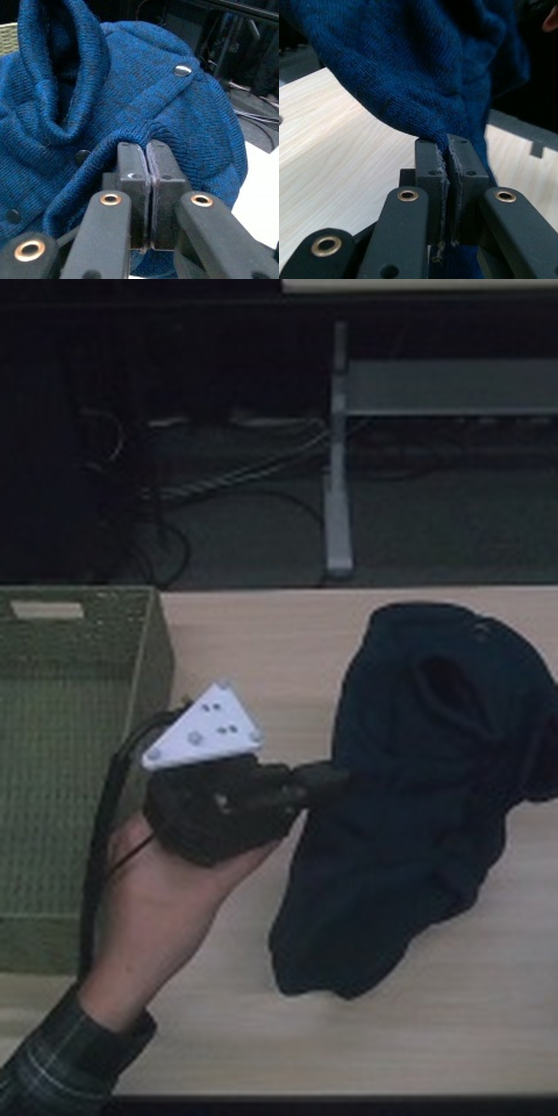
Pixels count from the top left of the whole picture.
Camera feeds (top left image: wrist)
**Question:** Determine the distance from the garment at pixel (62, 129) to the surface at (115, 219). (in mm) Leave out the unit.
**Answer:** 82

**Question:** Depth estimate for the surface at (74, 142), please. (in mm) Leave out the unit.
**Answer:** 137

**Question:** Between the garment at pixel (62, 129) and the surface at (110, 198), what's closest to the camera?
**Answer:** surface at (110, 198)

**Question:** Depth of the surface at (115, 219) from the viewer (mm)? Leave out the unit.
**Answer:** 62

**Question:** Report the depth value at the surface at (64, 128). (in mm) Leave out the unit.
**Answer:** 134

**Question:** the surface at (192, 130) vs the surface at (241, 59), which is further away
**Answer:** surface at (241, 59)

**Question:** How far does the camera sit from the surface at (137, 116) (mm)? Leave out the unit.
**Answer:** 123

**Question:** dist the surface at (192, 130) to the surface at (241, 59) (mm)? Leave out the unit.
**Answer:** 2195

